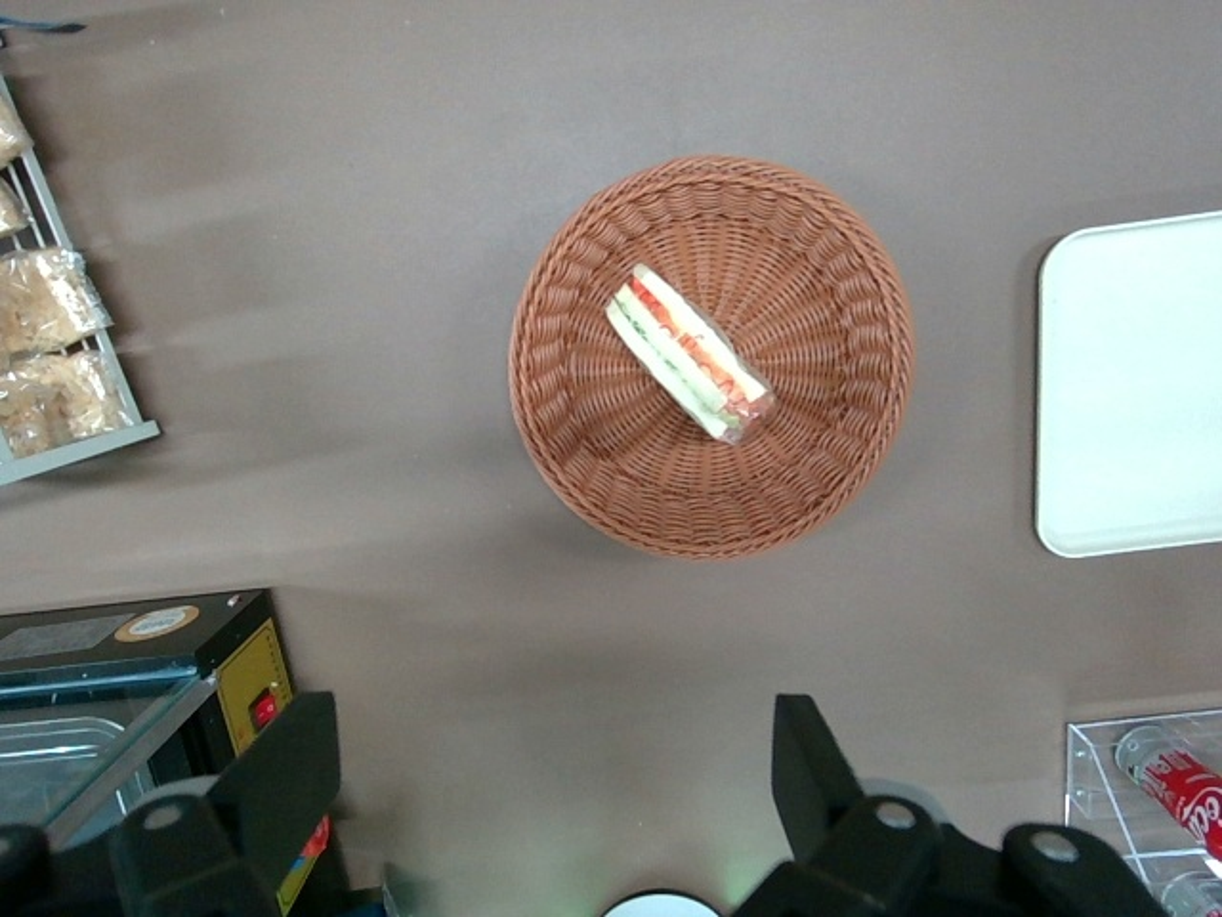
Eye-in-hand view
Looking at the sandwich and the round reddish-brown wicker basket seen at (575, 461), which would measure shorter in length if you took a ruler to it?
sandwich

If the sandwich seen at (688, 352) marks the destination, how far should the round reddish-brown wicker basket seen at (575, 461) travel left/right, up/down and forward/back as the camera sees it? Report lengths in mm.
right by 80 / up by 72 / back by 84

